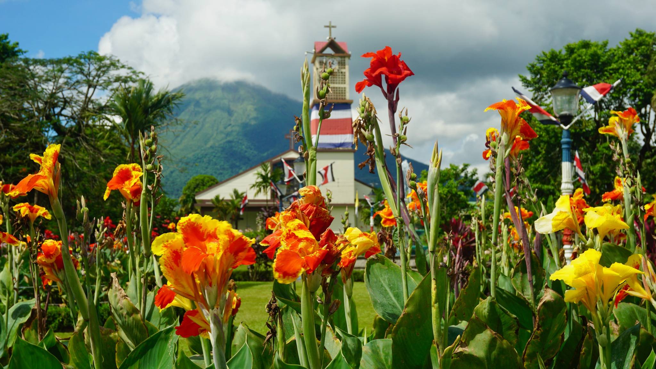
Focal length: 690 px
Set the gripper width for the canna lily flower near (199, 265): how wide is it? A rough figure will do. Use a full sentence. Answer: The breadth of the canna lily flower near (199, 265) is about 12cm.
Give the true size of the canna lily flower near (199, 265) along its longest axis. A rough figure will do. Use a full sentence. Answer: The maximum extent of the canna lily flower near (199, 265) is roughly 17cm.
the depth at the green leaf near (414, 330)? A rough figure will do. Use a full sentence. Answer: Along the camera's viewing axis, the green leaf near (414, 330) is 108cm out.
